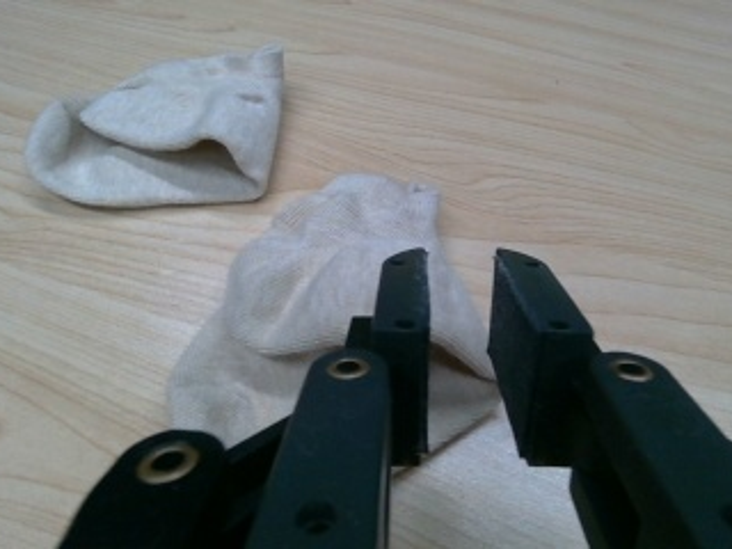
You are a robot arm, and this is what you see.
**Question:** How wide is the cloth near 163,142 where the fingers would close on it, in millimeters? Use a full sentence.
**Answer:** The cloth near 163,142 has a width of 92 mm.

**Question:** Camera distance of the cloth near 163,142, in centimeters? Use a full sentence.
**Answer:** Along the camera's viewing axis, the cloth near 163,142 is 18.5 cm out.

